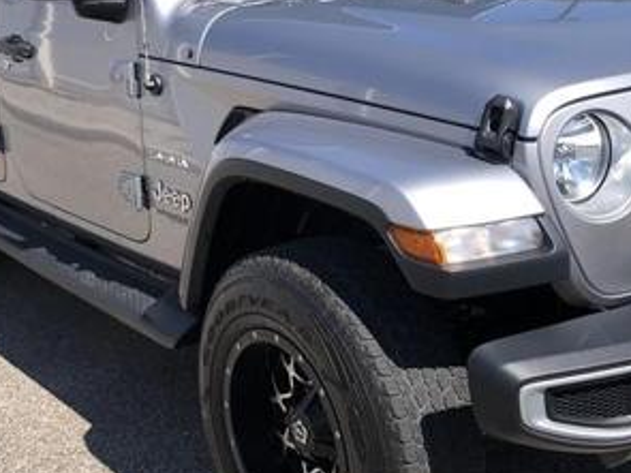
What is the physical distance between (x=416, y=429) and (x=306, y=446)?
1.42 ft

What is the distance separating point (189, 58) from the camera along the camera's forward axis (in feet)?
11.2

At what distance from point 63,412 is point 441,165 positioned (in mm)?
2140

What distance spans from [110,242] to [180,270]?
1.91ft

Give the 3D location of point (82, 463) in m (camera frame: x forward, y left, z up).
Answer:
(3.84, 0.72, -0.70)

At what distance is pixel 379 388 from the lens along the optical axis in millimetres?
2573

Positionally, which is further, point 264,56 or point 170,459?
point 170,459

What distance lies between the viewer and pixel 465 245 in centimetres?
244

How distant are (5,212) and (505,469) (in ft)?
7.51

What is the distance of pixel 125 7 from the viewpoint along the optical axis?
11.8 ft

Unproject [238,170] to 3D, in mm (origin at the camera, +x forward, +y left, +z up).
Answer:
(2966, 186, 163)

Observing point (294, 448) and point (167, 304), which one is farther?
point (167, 304)

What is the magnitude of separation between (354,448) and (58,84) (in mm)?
1949

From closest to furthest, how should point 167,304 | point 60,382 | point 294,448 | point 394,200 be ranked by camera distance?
point 394,200
point 294,448
point 167,304
point 60,382

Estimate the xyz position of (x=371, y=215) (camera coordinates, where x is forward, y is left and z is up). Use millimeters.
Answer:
(2546, -118, 45)

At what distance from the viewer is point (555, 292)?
2700 millimetres

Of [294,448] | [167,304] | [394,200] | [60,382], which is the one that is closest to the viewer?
[394,200]

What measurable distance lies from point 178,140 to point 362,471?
4.12 ft

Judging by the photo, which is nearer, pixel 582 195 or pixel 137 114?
pixel 582 195

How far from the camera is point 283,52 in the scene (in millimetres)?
3095

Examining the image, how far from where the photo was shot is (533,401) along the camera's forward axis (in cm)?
239

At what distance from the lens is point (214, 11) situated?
3.41 metres

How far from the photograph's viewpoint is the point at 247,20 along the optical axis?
3.28m
